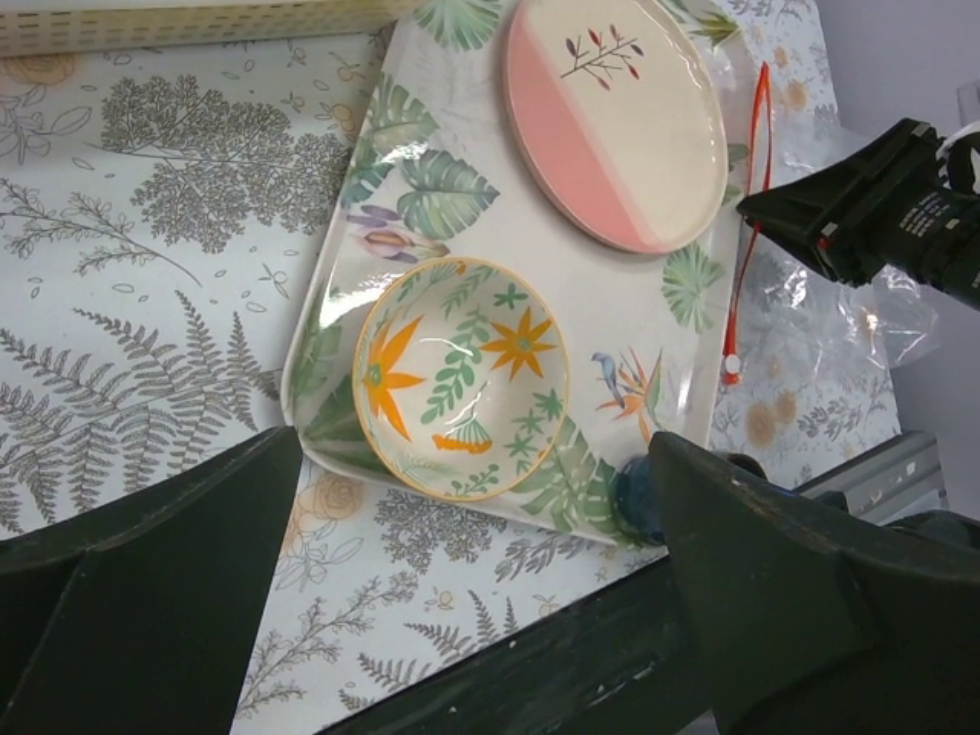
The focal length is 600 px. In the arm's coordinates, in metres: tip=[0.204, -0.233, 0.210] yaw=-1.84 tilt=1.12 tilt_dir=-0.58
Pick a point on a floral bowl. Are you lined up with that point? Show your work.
Floral bowl: at (460, 374)
Going straight down, the gripper lands at: (277, 455)
Gap right in the picture ≈ 0.095 m
Gap up in the picture ≈ 0.048 m
Picture right, in the arm's axes = (cos(yaw), sin(yaw)) = (cos(-1.84), sin(-1.84)) = (-0.266, -0.964)
Picture up, in the arm's axes = (-sin(yaw), cos(yaw)) = (0.964, -0.266)
Move = gap right × picture right + gap up × picture up = 0.095 × (-0.266, -0.964) + 0.048 × (0.964, -0.266) = (0.021, -0.104) m
Target = tip + move = (0.204, -0.233) + (0.021, -0.104) = (0.225, -0.337) m
Distance to move = √(0.021² + (-0.104)²) = 0.106 m
Lined up (within 0.02 m)? 0.106 ≥ 0.02, so no
